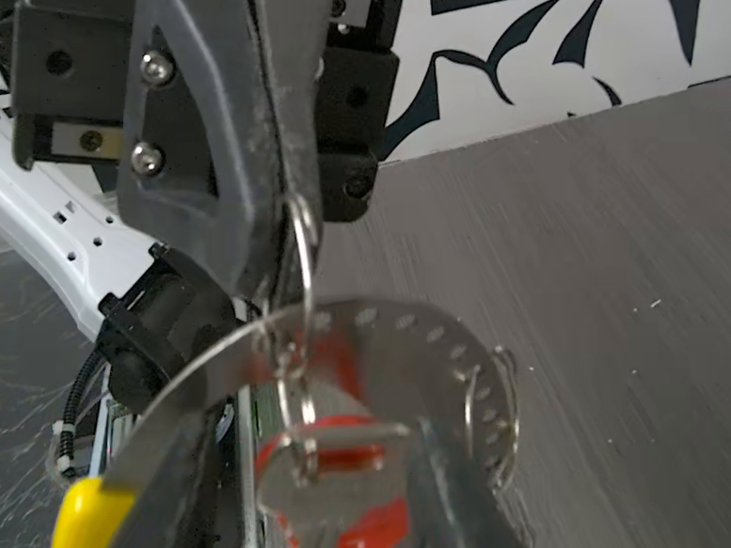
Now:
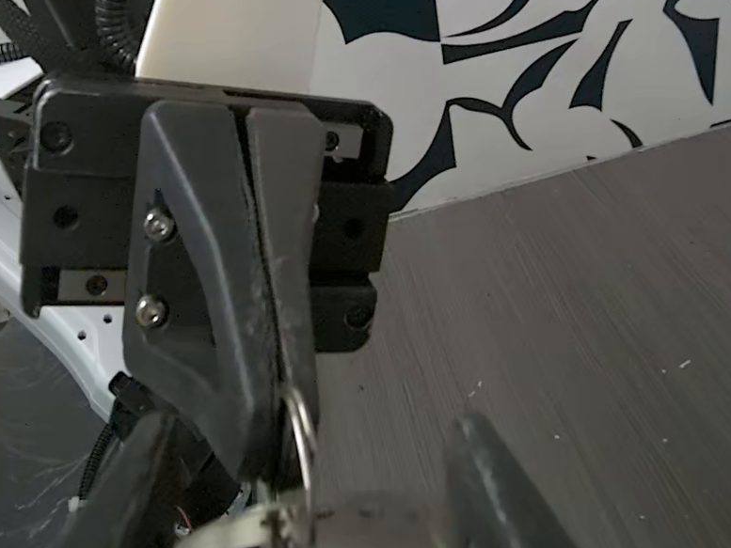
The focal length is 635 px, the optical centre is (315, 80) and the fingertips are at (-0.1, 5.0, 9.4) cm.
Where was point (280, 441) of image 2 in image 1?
[281, 252]
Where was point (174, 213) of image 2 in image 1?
[173, 50]
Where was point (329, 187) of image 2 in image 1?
[334, 50]
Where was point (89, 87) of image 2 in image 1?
out of view
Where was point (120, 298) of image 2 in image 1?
[115, 154]
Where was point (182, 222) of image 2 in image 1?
[182, 54]
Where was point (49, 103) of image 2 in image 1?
out of view
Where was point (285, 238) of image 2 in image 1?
[290, 70]
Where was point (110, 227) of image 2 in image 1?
[105, 78]
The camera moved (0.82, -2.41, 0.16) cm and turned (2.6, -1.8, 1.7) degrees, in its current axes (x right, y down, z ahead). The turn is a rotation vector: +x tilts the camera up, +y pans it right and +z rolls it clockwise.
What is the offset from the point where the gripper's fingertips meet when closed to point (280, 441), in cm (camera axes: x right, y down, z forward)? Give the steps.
Match in image 1: (281, 252)
Lens distortion: small
Corrected for the turn = (281, 252) rotated by (-2.6, 1.8, -1.7) degrees = (306, 284)
Parallax in y = 284 - 441 = -157 px
Pixels from centre = 284 - 80 = 204 px
Depth = (focal length * move down - pixels from centre * move ahead) / parallax = (635 * (-2.41) - 204 * 0.16) / (-157) = (-1530.35 - 32.64) / (-157) = -1562.99 / (-157) = 10.0 cm
Right of the camera ≈ -0.5 cm
Down from the camera ≈ 5.3 cm
From the fingertips = (right, down, depth) - fingertips = (-0.5, 5.3, 10.0) - (-0.1, 5.0, 9.4) = (-0.4, 0.3, 0.6) cm
Between the fingers? yes
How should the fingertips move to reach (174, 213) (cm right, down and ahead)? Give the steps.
Match in image 1: (173, 50)
Lens distortion: small, but non-square pixels can throw off triangulation
Estimated depth ≈ 13.5 cm
Right of the camera ≈ -3.0 cm
Down from the camera ≈ 2.6 cm
From the fingertips = (right, down, depth) - fingertips = (-3.0, 2.6, 13.5) - (-0.1, 5.0, 9.4) = (-2.9, -2.4, 4.1) cm
Between the fingers? no
